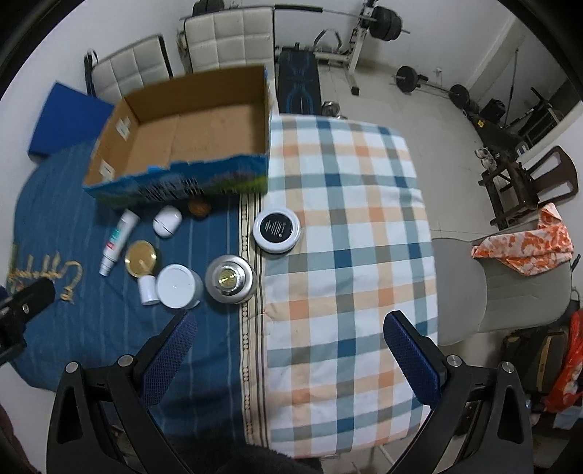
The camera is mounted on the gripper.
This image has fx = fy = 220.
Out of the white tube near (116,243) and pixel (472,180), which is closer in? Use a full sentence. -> In this photo, of the white tube near (116,243) and pixel (472,180), the one closer to the camera is the white tube near (116,243).
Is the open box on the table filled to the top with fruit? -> No, the open box isn't filled with fruit.
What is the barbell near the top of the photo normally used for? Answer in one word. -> Weightlifting
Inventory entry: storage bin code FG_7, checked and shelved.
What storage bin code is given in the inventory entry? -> FG_7
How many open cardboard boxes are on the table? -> There is one open cardboard box on the table.
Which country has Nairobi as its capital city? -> Nairobi is the capital city of Kenya.
